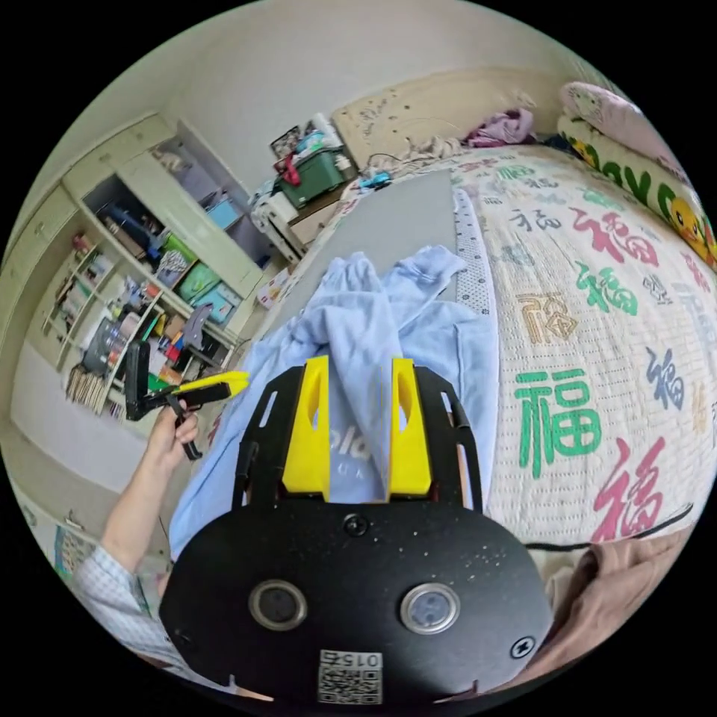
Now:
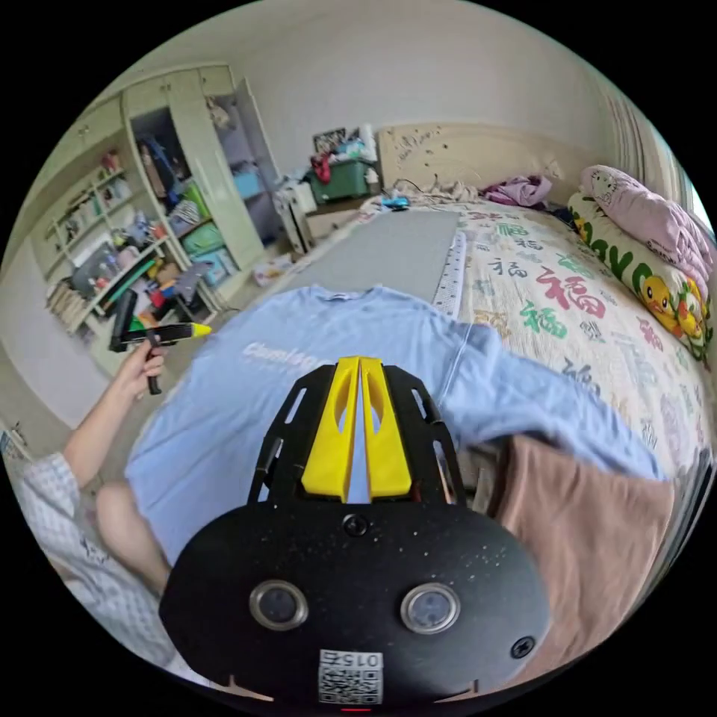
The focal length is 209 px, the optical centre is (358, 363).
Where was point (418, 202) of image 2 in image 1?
[400, 171]
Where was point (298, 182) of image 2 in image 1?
[270, 194]
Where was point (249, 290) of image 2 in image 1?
[257, 317]
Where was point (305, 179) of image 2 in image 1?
[276, 189]
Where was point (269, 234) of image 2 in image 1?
[262, 254]
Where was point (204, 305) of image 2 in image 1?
[219, 344]
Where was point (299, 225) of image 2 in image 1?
[286, 237]
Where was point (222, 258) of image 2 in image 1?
[223, 293]
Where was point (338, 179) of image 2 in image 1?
[309, 177]
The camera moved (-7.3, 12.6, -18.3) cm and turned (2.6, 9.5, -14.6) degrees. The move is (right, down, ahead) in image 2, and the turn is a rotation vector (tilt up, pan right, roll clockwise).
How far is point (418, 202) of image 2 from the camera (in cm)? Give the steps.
In image 1: (400, 171)
Lens distortion: too large to triangulate
Estimated depth ~ 167.8 cm
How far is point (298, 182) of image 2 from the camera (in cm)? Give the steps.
In image 1: (270, 194)
Lens distortion: too large to triangulate
Estimated depth ~ 210.7 cm
